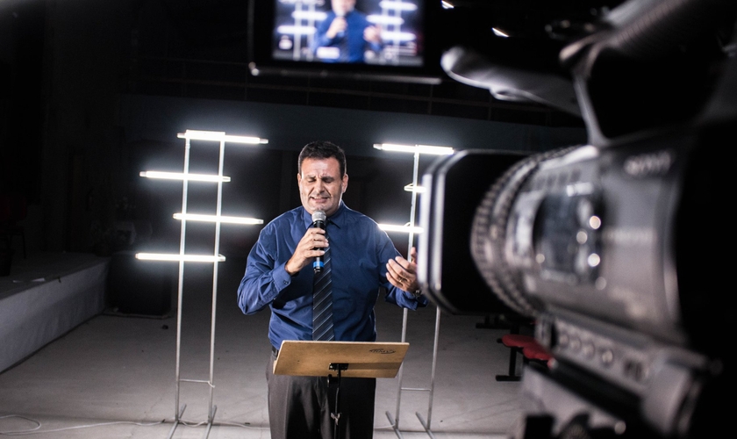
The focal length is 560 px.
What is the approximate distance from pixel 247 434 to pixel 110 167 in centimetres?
792

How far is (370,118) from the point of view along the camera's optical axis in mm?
9617

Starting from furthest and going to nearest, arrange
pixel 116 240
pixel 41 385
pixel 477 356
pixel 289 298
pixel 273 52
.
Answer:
pixel 116 240
pixel 477 356
pixel 41 385
pixel 289 298
pixel 273 52

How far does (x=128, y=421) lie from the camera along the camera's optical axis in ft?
11.0

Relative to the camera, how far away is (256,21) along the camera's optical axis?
769mm

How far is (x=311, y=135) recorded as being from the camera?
31.5ft

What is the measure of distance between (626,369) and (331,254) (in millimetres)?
1636

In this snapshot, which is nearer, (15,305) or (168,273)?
(15,305)

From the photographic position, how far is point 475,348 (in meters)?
5.53

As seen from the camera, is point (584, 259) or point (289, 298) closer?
point (584, 259)

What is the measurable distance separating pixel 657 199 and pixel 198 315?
20.5 ft

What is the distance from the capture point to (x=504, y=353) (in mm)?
5410

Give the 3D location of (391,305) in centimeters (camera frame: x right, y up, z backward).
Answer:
(32, -117, -765)

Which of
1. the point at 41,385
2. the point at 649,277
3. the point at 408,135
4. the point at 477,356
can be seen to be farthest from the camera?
the point at 408,135

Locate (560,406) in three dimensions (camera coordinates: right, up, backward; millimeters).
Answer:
(188, -183, -550)

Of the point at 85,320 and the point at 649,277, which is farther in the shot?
the point at 85,320

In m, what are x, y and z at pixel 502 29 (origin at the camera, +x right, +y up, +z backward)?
(0.28, 0.40, -1.20)

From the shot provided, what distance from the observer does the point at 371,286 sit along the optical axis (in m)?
2.05

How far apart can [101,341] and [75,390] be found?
4.07ft

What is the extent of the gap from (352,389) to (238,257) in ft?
31.8

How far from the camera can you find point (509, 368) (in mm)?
4746

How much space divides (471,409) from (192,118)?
7144 mm

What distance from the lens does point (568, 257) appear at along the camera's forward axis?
1.59ft
